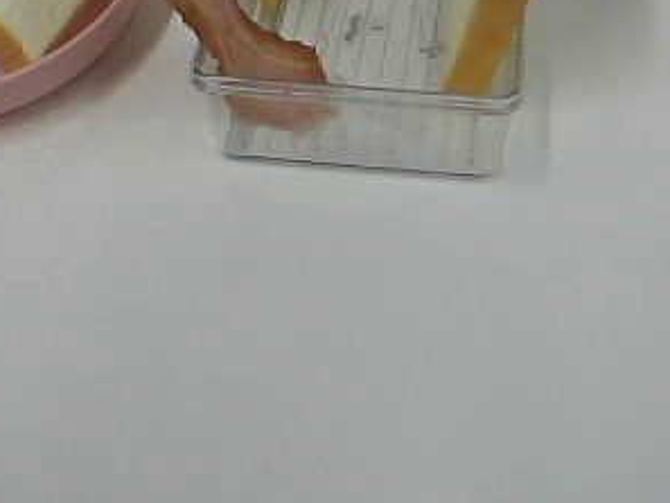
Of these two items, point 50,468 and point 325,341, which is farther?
point 325,341

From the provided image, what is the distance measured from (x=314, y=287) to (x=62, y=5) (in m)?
0.187

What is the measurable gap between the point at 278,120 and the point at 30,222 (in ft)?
0.360

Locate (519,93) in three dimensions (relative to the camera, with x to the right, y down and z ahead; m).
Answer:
(0.071, -0.061, 0.433)

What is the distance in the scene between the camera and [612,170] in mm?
472

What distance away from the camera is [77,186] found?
1.553 ft

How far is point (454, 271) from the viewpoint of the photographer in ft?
1.444

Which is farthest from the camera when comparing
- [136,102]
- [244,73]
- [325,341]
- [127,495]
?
[136,102]

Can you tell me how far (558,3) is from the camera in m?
0.541

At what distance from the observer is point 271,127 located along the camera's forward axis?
0.464 meters

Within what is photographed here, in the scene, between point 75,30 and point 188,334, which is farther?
point 75,30

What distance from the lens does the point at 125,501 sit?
38.2 cm

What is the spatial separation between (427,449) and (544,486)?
0.041 m

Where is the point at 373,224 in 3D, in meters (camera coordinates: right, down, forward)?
(0.016, -0.011, 0.456)

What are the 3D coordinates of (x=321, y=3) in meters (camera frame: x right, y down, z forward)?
(-0.007, -0.120, 0.545)

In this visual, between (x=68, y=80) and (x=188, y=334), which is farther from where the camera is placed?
(x=68, y=80)

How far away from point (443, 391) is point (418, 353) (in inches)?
0.73

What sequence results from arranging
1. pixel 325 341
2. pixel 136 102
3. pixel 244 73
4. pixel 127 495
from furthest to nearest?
pixel 136 102 → pixel 244 73 → pixel 325 341 → pixel 127 495

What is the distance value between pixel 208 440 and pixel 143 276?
80 millimetres

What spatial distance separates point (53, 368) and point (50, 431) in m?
0.027

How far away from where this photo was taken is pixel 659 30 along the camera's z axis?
527 millimetres

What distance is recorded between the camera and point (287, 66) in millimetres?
456

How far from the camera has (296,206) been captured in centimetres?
46.4
